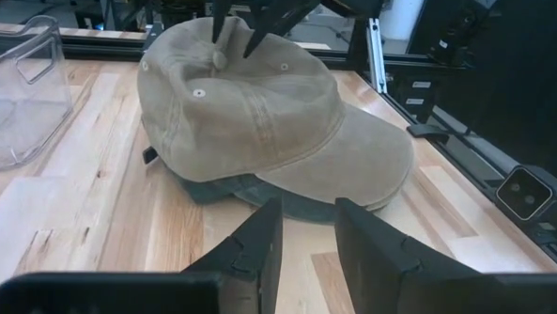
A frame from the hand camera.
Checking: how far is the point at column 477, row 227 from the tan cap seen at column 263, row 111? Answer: 251 millimetres
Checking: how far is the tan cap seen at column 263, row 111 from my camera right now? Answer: 235 millimetres
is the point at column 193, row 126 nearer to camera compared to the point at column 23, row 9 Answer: Yes
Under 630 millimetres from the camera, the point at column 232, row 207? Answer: Yes
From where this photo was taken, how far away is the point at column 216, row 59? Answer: 265 millimetres
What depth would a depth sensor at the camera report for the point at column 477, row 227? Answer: 306 millimetres
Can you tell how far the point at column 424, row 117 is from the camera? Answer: 749 millimetres
